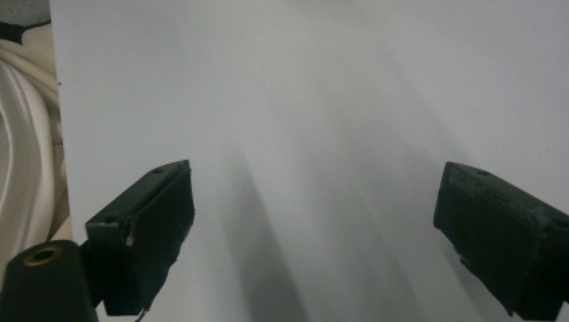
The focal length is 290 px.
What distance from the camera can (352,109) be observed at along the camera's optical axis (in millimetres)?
152

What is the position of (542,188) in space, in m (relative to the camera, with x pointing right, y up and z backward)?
(0.113, -0.012, -0.127)

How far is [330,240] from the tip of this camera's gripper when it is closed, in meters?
0.033

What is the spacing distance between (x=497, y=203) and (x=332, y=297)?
0.072m

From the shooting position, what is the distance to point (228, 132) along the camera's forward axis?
0.152m

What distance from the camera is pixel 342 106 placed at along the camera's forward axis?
15.3 cm

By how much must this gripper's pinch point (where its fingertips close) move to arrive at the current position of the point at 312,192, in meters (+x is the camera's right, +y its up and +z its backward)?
(0.004, -0.008, -0.023)

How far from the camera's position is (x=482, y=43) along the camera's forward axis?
0.533ft

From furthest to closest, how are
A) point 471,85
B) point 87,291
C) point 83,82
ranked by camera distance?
point 83,82
point 471,85
point 87,291

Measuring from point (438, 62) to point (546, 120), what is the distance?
0.190 feet

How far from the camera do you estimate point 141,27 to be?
0.191 metres

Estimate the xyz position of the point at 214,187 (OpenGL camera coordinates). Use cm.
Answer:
(-3.4, -1.3, -14.0)

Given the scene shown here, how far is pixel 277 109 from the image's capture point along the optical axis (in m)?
0.155

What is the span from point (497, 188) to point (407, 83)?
0.097m

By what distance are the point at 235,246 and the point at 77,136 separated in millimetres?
110

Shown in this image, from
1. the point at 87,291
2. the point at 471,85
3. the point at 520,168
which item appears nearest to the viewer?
the point at 87,291

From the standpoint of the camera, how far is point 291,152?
0.474ft

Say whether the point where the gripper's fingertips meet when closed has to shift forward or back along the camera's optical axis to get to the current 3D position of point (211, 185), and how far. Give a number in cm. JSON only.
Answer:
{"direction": "forward", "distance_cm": 2.8}

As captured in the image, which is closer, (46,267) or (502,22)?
(46,267)

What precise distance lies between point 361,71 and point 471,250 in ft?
0.365

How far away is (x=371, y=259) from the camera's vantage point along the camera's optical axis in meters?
0.121

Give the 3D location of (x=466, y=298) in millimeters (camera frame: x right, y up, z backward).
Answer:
(71, -54, -112)

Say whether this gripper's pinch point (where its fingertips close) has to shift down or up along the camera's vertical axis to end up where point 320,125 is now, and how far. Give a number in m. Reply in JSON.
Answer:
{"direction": "up", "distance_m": 0.025}

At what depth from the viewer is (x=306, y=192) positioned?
135 millimetres

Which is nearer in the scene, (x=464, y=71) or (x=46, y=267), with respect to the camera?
(x=46, y=267)

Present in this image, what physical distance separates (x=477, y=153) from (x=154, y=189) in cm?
13.9

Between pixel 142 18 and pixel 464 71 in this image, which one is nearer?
pixel 464 71
